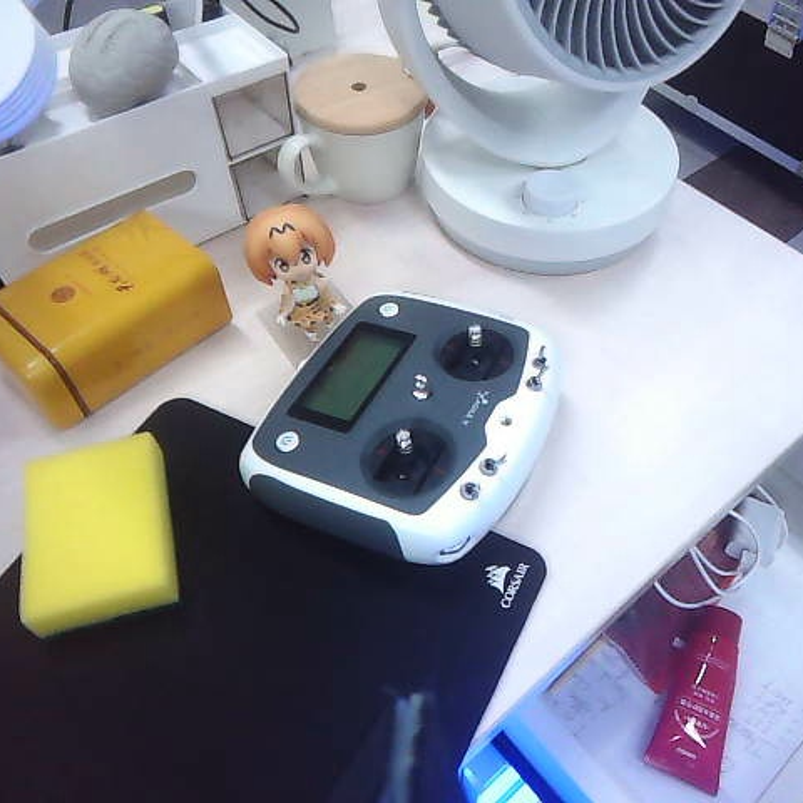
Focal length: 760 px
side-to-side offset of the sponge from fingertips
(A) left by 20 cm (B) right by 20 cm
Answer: A
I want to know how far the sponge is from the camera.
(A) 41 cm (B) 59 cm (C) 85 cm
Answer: A
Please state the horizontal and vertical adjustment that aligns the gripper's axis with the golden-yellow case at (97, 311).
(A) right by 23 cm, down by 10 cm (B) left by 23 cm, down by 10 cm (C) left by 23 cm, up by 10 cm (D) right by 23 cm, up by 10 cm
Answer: B
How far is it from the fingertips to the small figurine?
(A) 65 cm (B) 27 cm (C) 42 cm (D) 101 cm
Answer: C
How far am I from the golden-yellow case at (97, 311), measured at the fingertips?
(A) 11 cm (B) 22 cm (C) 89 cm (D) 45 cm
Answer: D
